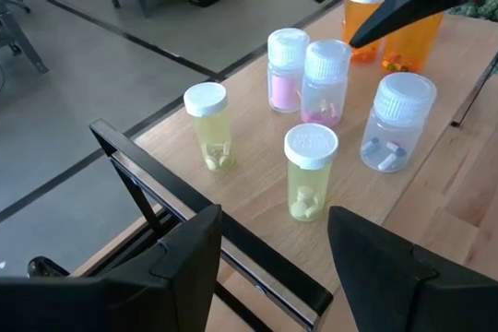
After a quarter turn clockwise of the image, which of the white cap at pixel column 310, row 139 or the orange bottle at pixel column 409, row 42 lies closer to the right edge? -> the orange bottle
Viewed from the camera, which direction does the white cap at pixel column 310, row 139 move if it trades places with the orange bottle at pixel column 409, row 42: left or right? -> right
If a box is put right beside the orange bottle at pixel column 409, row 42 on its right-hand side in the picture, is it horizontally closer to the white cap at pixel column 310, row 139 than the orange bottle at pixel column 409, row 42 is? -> no
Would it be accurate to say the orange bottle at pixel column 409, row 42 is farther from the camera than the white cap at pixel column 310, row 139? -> yes
